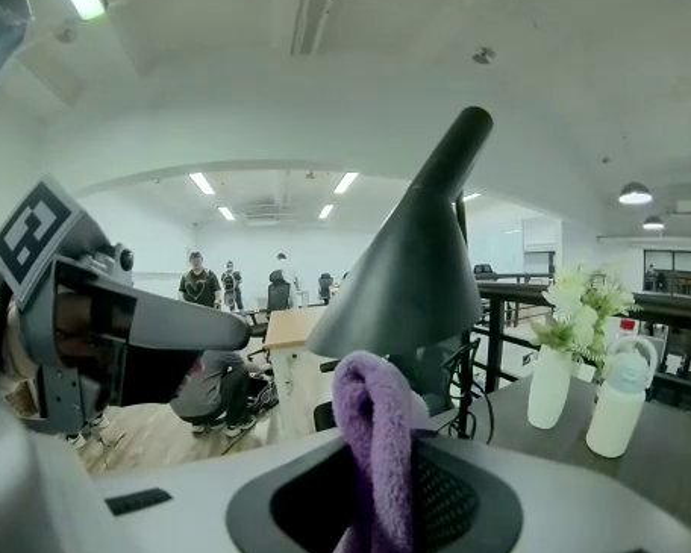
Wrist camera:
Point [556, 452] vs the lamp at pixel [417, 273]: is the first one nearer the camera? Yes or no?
No
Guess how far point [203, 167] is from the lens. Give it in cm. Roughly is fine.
189 centimeters
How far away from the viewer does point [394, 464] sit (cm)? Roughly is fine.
6 centimeters
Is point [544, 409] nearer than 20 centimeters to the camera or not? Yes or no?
No
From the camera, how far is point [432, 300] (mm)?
137 millimeters
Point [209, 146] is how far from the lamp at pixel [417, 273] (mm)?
2412 millimeters
